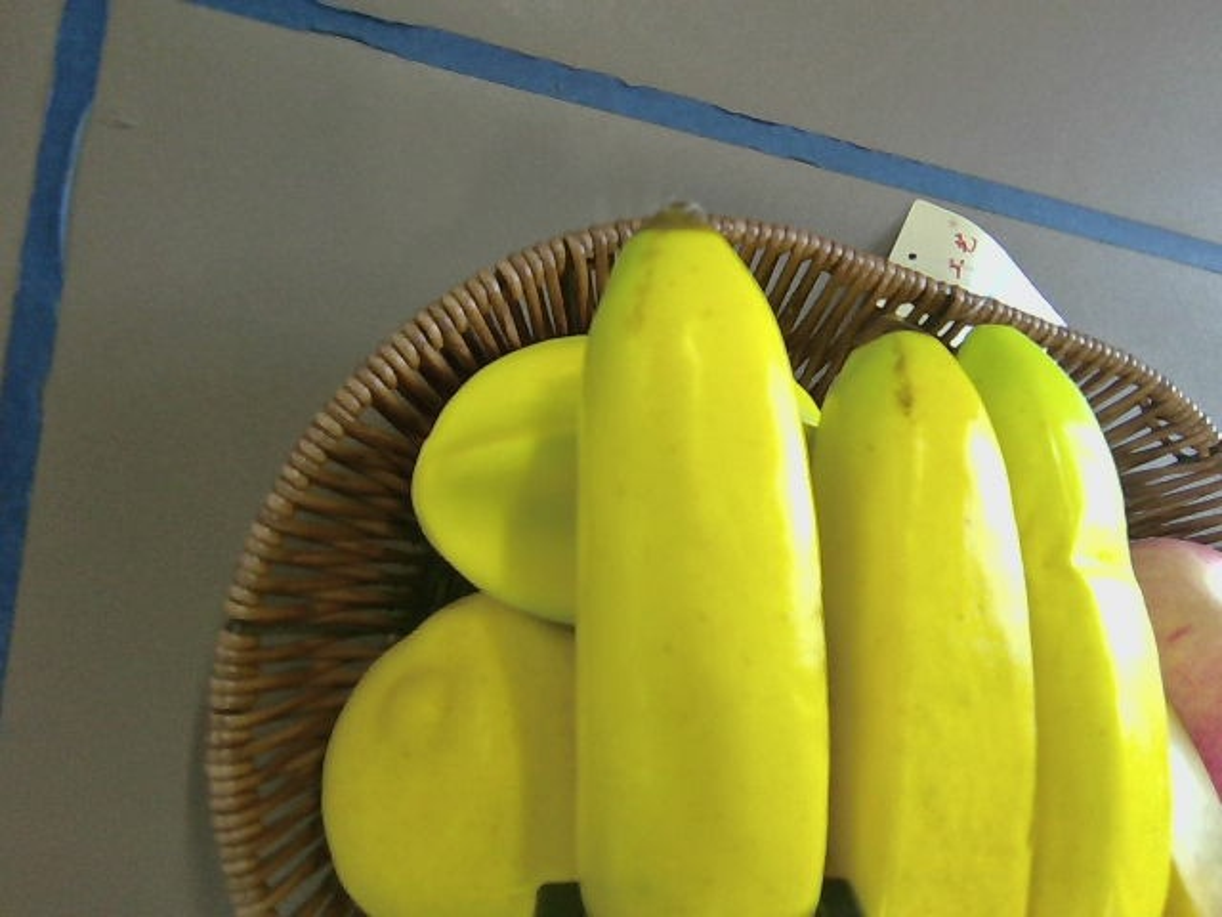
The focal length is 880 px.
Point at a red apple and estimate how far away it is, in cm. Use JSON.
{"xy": [1177, 572], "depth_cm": 23.2}
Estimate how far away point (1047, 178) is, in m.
0.29
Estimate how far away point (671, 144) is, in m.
0.25
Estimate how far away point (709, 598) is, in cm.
12.5
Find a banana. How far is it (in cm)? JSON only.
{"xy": [701, 677], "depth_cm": 12.4}
